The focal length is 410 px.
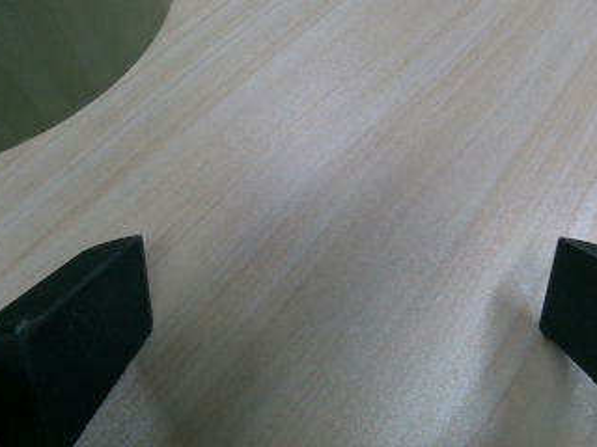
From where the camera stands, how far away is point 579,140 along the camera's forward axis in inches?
4.70

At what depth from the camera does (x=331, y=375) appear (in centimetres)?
9.2

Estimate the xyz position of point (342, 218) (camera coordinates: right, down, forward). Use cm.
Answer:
(1.2, -0.1, 11.0)

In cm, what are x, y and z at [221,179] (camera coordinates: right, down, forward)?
(-2.2, -1.3, 11.6)

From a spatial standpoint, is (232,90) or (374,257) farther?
(232,90)

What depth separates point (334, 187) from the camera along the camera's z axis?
114 millimetres

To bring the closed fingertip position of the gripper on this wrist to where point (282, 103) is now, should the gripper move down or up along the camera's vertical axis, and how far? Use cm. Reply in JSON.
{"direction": "up", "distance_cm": 4.6}

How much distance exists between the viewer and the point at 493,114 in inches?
4.91

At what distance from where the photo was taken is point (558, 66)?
0.133 m

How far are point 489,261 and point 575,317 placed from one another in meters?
0.029

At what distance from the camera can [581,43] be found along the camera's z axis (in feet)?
0.453

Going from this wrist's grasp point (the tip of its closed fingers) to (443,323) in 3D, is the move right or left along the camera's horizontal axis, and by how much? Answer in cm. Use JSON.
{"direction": "right", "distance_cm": 2.2}

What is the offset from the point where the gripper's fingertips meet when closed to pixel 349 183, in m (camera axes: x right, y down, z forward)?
(0.002, -0.019, 0.002)

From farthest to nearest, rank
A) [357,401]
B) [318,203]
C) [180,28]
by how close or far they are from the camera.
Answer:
1. [180,28]
2. [318,203]
3. [357,401]

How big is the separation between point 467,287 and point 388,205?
29mm

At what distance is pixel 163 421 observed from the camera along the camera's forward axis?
0.089 meters

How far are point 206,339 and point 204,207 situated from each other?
3.6 cm

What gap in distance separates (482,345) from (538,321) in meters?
0.016

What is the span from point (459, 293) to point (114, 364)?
0.257ft

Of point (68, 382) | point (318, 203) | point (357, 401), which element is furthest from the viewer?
point (318, 203)

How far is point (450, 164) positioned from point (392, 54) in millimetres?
47

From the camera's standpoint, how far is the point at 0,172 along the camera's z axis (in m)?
0.119

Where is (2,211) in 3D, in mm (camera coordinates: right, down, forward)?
(-82, -3, 114)

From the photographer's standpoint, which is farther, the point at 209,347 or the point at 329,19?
the point at 329,19

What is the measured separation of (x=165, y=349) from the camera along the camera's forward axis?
96mm

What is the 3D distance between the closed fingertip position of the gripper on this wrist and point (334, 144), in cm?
3.2

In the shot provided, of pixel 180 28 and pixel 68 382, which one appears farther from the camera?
pixel 180 28
